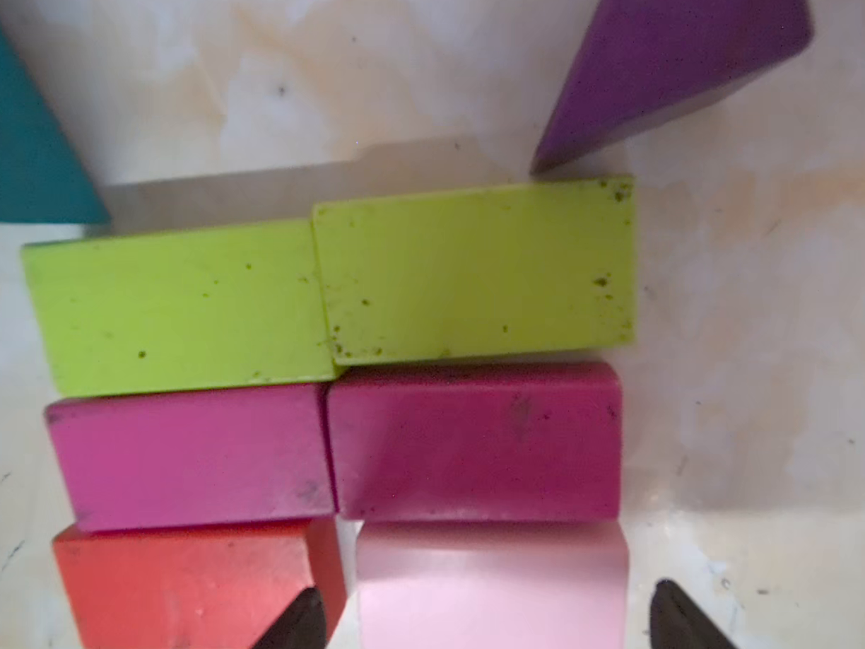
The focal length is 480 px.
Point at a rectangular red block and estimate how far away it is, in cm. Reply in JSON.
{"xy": [187, 589], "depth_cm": 10.9}
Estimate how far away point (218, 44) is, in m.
0.097
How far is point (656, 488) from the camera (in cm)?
11.3
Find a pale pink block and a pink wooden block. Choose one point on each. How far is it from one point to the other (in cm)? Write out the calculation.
Pale pink block: pixel (470, 592), depth ~ 10.6 cm
Pink wooden block: pixel (498, 441), depth ~ 9.7 cm
Difference in the image plane ~ 3.3 cm
Depth difference = 10.6 - 9.7 = 0.9 cm
Straight-line distance = sqrt(difference in the image plane**2 + depth difference**2) = sqrt(3.3**2 + 0.9**2) = 3.4 cm
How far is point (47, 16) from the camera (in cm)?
9.7
